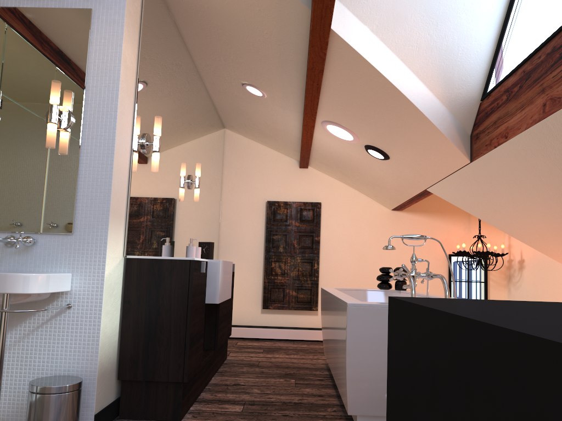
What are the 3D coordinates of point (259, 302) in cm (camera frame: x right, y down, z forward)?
(-26, 86, 575)

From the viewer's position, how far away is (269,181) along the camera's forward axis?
588 cm

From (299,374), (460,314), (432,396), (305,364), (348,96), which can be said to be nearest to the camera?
(460,314)

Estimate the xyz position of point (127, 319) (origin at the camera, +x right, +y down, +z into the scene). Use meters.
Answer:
(-0.81, 0.47, 2.56)

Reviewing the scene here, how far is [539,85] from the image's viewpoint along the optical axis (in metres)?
2.37

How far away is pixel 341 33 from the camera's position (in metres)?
2.62

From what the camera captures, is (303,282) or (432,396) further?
(303,282)

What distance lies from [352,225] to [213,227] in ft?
5.45

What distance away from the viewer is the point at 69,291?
7.65ft

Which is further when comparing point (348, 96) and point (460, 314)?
point (348, 96)

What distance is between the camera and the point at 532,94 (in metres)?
2.44

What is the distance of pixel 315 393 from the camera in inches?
126

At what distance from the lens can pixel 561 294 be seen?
4.52m

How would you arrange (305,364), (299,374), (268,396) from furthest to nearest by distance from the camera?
(305,364)
(299,374)
(268,396)

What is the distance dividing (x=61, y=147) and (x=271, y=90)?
6.47ft

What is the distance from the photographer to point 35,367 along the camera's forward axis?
2309 mm

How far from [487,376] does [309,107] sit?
3.53m

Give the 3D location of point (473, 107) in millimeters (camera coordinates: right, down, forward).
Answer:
(1238, -788, 3130)

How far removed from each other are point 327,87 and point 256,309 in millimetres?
3131

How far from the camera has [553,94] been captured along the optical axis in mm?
2237

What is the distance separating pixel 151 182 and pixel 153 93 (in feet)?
1.78

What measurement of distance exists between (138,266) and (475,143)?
225 centimetres

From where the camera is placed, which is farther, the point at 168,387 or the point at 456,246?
the point at 456,246
